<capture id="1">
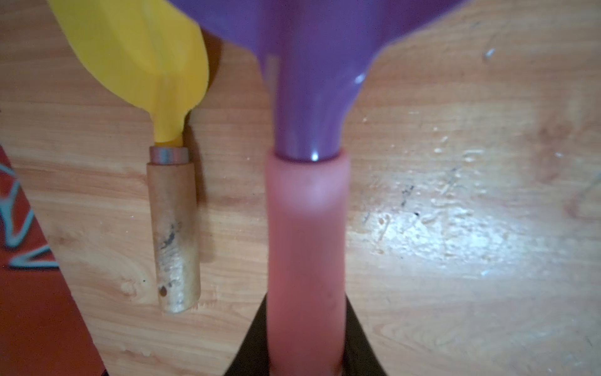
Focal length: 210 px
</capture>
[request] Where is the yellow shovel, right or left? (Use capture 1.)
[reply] left
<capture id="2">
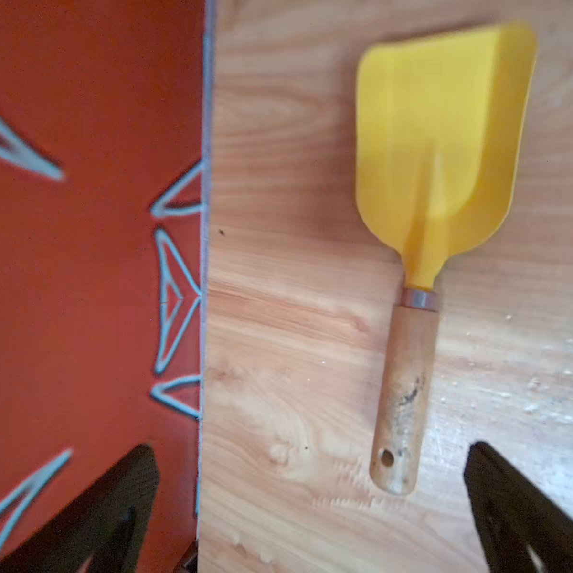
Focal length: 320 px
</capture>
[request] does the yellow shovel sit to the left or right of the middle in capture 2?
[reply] right
